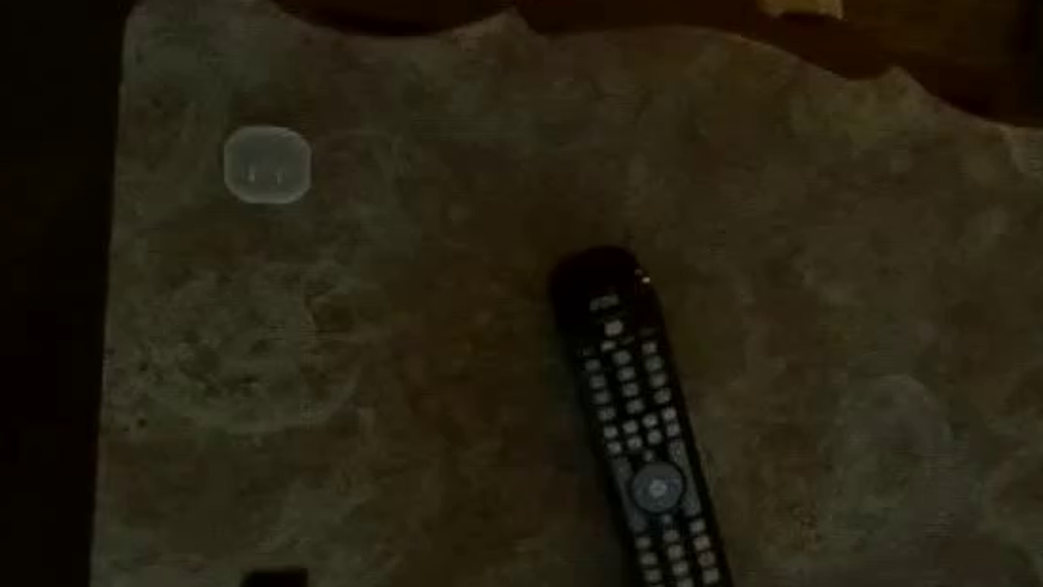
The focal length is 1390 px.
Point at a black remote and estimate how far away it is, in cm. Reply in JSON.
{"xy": [603, 295], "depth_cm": 64.1}
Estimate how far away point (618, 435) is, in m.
0.654
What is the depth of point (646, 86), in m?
0.647
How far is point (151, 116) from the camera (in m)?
0.644
